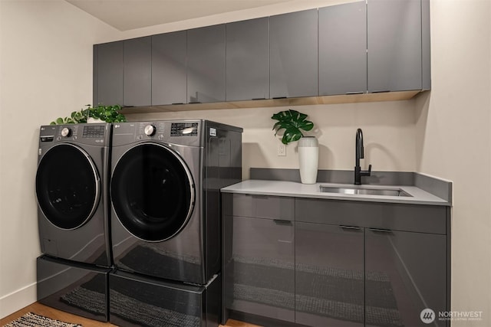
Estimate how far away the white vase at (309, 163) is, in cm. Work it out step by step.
Opposite edges: (308, 136), (308, 184)
Actual size ≈ 38.8 cm
Size in pixels = 184 - 136 = 48 px
Focal length ≈ 270 px
Distance = focal length · actual size / size in pixels = 270 · 38.8 / 48 = 218.2 cm
